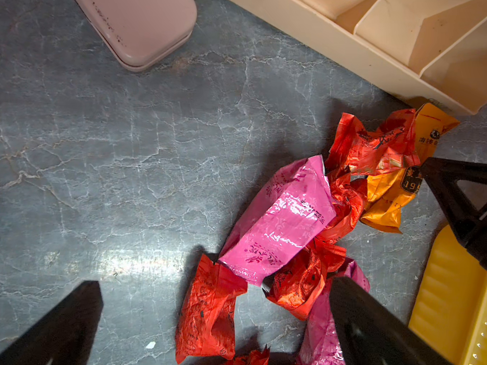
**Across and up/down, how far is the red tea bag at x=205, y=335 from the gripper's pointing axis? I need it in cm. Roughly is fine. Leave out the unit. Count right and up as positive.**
(-1, -13)

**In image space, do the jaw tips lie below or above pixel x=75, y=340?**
above

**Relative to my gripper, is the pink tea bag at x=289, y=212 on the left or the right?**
right

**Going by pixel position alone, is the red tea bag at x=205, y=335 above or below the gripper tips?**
below

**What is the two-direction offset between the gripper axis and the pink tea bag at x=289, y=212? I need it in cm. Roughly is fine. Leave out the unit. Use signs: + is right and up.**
(6, -4)

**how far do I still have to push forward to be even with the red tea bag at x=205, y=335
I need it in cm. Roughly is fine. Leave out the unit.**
5

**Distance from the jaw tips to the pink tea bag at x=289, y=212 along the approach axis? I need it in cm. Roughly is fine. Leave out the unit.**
9

